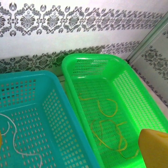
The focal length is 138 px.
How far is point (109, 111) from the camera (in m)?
0.46
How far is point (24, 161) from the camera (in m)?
0.31
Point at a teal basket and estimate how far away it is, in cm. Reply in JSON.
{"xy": [46, 75], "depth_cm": 34.1}
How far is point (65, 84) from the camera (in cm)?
41.2
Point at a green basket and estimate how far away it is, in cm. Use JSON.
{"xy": [99, 57], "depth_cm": 47.0}
